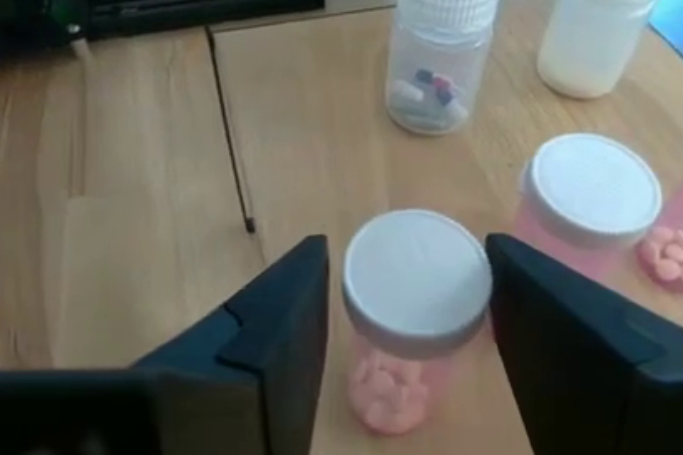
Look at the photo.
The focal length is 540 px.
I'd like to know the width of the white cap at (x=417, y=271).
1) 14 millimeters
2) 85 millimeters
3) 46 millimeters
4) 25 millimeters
4) 25 millimeters
